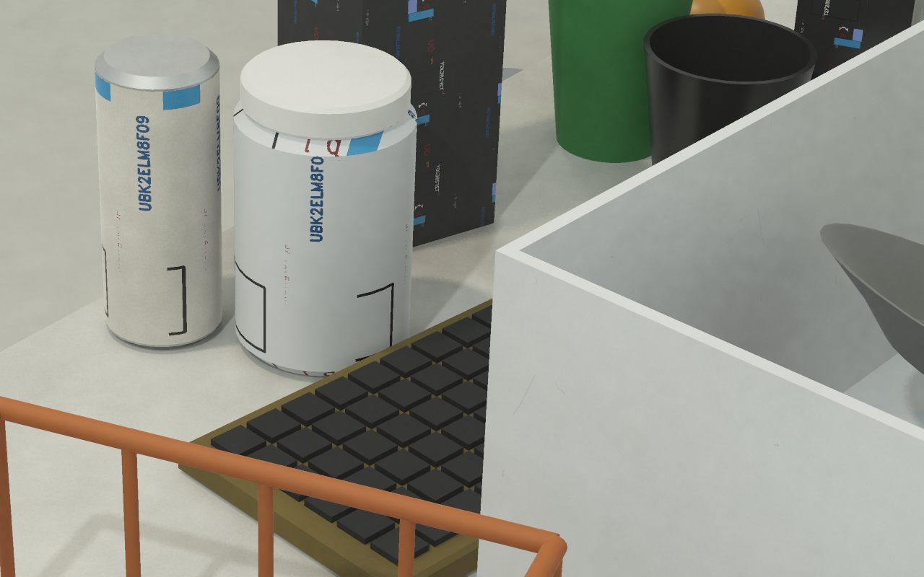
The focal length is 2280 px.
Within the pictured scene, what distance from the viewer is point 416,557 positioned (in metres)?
0.87

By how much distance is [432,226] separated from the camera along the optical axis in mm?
1112

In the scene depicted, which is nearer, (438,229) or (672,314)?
(672,314)

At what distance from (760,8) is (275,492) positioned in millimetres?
501

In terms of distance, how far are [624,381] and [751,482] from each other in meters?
0.05

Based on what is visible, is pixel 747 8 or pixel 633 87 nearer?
pixel 633 87

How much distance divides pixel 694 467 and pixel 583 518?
2.30 inches

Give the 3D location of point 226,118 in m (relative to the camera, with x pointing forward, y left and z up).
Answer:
(2.617, 0.271, 0.195)

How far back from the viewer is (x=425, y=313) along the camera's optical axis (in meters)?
1.06

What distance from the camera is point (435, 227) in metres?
1.11

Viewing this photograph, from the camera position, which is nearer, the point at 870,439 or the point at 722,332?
the point at 870,439

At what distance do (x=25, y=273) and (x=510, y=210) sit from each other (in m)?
1.23

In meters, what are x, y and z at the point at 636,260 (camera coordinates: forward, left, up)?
(0.824, -0.063, 0.010)

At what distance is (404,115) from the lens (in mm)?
966

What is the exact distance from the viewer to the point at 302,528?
886 millimetres

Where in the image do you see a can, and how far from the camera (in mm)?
(159,189), 974 mm

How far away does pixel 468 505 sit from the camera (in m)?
0.90

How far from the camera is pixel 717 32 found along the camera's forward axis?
1.16m
